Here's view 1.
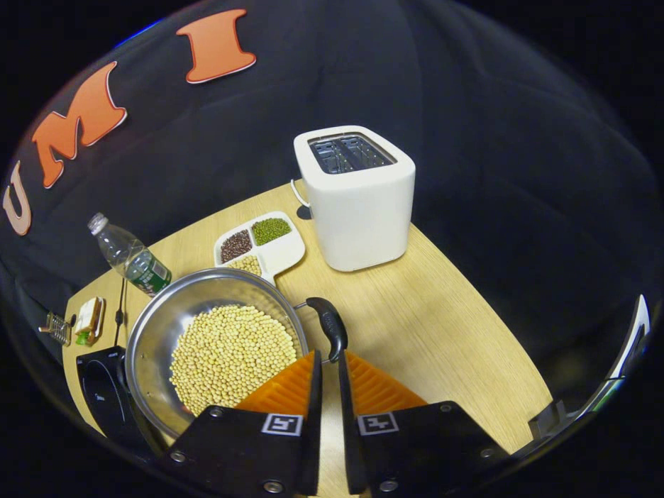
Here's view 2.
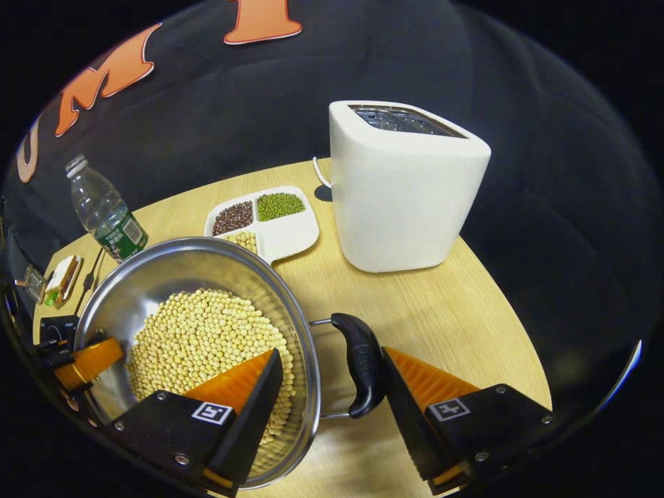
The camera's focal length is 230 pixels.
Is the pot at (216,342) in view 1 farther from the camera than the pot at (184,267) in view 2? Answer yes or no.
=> Yes.
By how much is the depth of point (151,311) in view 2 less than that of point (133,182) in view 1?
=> 19.1 centimeters.
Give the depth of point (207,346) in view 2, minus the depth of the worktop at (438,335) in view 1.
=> -6.4 centimeters.
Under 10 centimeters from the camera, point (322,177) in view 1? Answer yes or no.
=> No.
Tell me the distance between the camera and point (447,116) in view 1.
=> 48.8 centimeters.
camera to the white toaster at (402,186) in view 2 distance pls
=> 16.6 centimeters.
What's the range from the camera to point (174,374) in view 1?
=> 21.4 centimeters.
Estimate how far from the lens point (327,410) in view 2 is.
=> 14.6 centimeters.
